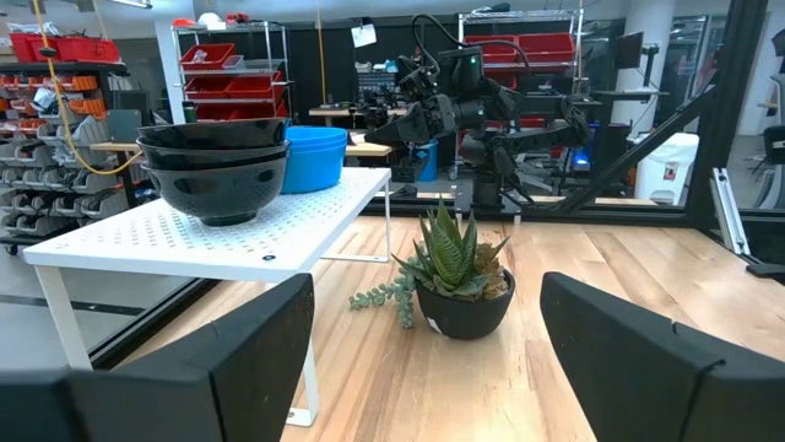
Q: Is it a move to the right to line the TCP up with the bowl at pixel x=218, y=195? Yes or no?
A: no
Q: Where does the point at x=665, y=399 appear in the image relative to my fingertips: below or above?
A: below
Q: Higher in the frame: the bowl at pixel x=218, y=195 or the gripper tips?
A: the bowl at pixel x=218, y=195
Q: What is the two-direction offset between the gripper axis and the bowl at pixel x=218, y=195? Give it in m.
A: left by 0.147 m, down by 0.027 m
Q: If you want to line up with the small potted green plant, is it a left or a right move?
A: right
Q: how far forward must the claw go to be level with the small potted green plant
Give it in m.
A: 0.238 m
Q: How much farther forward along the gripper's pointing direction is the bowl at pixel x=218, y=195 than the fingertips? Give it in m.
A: 0.197 m
